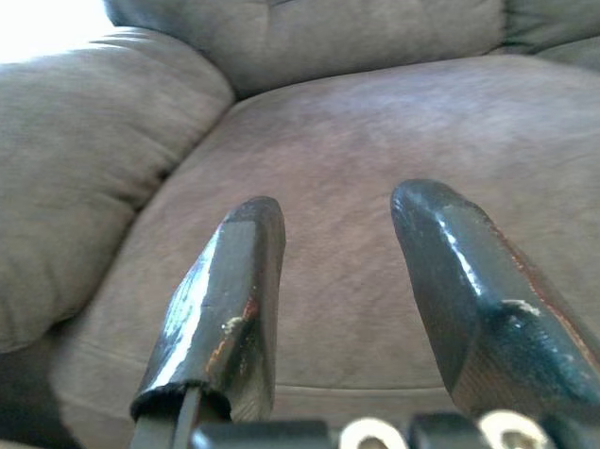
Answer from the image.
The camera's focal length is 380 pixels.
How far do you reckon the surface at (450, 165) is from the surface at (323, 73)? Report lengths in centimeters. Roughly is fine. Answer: Roughly 38 cm in a straight line.
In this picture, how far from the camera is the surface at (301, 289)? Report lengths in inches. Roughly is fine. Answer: Approximately 10 in.
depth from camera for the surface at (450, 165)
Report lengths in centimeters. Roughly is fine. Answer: About 29 cm from the camera.
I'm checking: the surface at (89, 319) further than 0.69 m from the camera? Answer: Nope
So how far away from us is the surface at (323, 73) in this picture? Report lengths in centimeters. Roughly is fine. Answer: Looks like 61 cm.
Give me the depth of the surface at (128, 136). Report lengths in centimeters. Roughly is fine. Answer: The depth is 37 cm.
